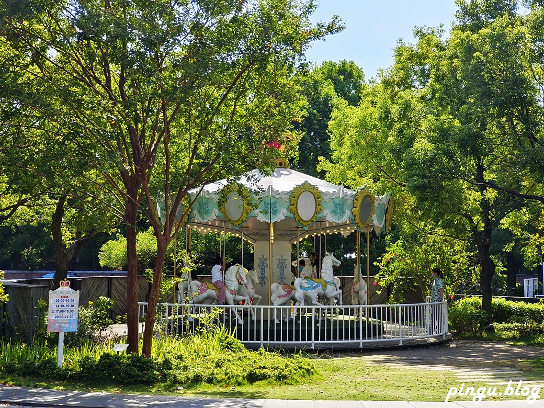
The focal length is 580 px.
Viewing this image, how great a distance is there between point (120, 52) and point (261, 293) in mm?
10107

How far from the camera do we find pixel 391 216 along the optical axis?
56.2 ft

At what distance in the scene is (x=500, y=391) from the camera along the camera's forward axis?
8789 millimetres

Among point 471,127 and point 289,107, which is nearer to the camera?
point 289,107

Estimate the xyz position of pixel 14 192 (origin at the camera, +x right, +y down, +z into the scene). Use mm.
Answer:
(-7551, -346, 16969)

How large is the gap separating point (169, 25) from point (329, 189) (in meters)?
6.82

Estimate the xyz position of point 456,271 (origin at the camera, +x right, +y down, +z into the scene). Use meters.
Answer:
(6.79, 2.48, 21.28)

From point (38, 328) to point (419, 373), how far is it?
7583 mm

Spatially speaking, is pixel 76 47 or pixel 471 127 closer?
pixel 76 47

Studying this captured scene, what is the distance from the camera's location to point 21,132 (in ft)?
36.9

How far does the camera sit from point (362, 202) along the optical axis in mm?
15531

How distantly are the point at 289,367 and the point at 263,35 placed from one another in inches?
234

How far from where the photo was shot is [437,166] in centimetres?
1585

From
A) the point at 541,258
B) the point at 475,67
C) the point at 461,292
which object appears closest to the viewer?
the point at 475,67

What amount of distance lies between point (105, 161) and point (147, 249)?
19.5 meters

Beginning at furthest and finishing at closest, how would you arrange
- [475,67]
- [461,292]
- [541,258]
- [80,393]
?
1. [541,258]
2. [461,292]
3. [475,67]
4. [80,393]

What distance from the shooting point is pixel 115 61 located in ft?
33.2

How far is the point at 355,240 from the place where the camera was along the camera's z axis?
30812 mm

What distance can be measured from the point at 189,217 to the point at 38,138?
4.55 meters

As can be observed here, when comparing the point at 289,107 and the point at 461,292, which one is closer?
the point at 289,107

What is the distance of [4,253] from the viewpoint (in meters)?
45.9

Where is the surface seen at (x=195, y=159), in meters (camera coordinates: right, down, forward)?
(-1.58, -0.92, 11.92)

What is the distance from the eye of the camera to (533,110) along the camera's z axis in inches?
594
